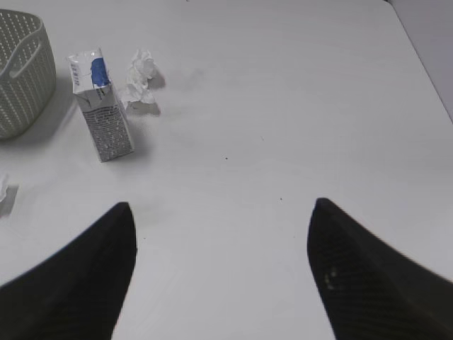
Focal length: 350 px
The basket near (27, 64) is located 35 centimeters from the end effector's fingertips.
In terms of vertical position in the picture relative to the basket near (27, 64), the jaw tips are further down.
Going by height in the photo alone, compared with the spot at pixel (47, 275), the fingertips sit higher.
